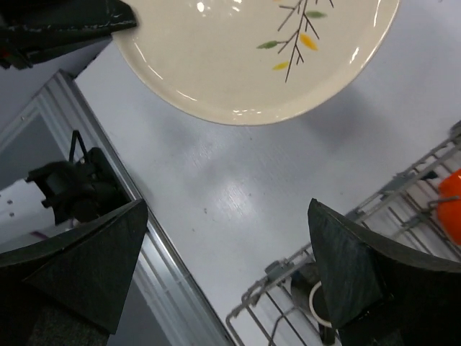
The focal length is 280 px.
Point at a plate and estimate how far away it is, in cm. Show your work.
Location: (231, 61)
Edges: (127, 62), (366, 62)
Span in the image = 366 - 127 = 239 px
True span ~ 17.3 cm
Depth = focal length * true span / span in the image = 280 * 17.3 / 239 = 20.3 cm
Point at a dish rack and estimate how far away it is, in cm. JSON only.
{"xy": [399, 212], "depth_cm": 40.3}
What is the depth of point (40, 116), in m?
0.61
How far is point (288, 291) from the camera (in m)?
0.44
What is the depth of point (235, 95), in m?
0.21
